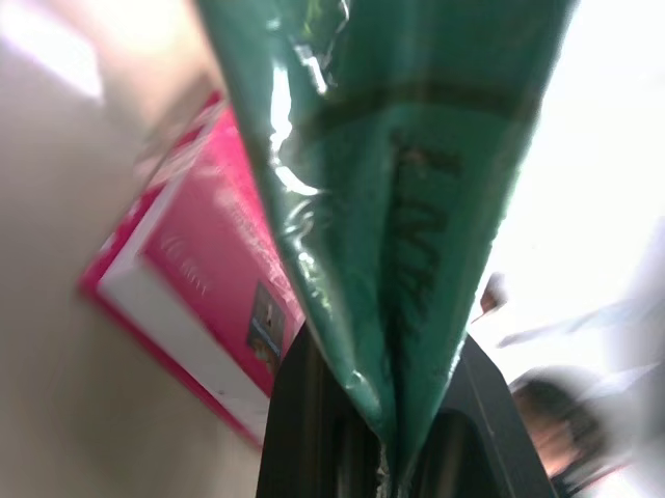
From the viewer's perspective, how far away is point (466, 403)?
0.061 meters

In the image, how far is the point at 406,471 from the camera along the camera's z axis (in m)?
0.062

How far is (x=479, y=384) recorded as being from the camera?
0.064 meters

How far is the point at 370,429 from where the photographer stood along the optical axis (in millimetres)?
62

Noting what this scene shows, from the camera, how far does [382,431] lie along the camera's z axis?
6.2 centimetres

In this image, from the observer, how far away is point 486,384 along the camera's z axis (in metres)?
0.064

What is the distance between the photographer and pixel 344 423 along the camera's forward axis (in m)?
0.059

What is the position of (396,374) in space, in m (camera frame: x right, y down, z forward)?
(0.010, 0.020, 0.065)

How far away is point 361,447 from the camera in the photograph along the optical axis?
0.198 feet

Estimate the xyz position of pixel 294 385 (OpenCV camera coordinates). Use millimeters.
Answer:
(-6, 21, 64)

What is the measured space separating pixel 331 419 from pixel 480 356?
1.10 inches

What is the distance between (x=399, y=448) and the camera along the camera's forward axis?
63 millimetres

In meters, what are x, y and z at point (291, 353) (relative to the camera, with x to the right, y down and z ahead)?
(-0.007, 0.018, 0.070)
